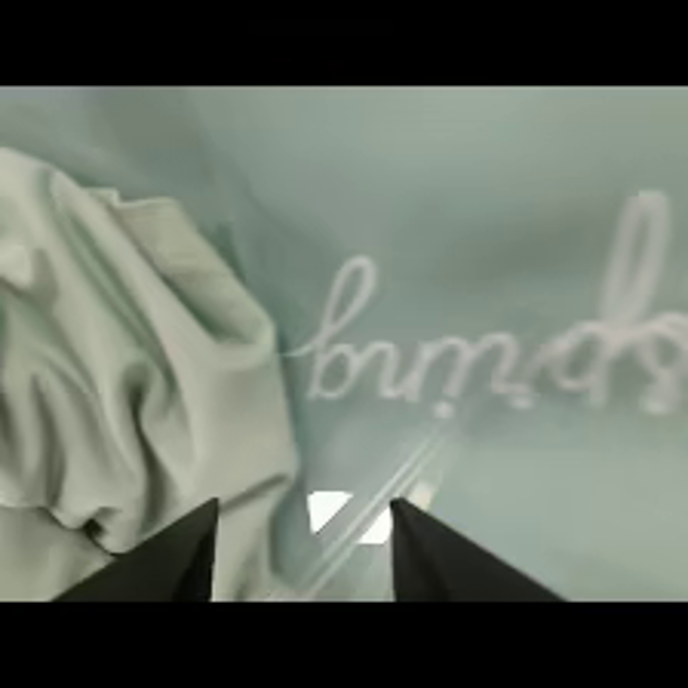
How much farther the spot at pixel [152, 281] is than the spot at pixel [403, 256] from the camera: 3.4 centimeters.
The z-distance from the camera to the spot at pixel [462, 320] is 17.4 centimeters.
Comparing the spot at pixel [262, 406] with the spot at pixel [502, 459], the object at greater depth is the spot at pixel [262, 406].
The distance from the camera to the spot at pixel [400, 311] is 18.2 centimeters.
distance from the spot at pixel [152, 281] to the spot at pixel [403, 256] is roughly 7.8 centimeters
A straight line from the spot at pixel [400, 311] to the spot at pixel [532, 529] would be 6.8 centimeters long.
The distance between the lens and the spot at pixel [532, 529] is 18.6 centimeters.
